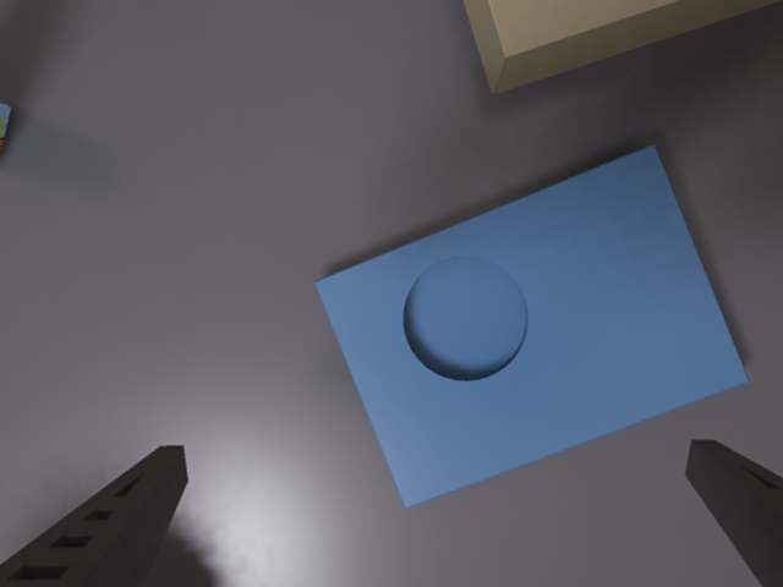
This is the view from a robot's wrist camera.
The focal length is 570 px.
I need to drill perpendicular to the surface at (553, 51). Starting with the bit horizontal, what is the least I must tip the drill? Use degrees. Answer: 0°.
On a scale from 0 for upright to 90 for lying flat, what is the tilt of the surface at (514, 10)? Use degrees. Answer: 90°.
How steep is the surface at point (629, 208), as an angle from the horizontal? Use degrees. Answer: 0°.
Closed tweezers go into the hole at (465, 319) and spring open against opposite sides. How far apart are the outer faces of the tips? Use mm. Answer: 38 mm.
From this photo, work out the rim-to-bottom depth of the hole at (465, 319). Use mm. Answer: 5 mm.
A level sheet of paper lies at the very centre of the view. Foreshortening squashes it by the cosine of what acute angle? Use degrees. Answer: 4°.
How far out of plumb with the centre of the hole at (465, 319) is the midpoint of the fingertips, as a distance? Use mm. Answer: 24 mm.
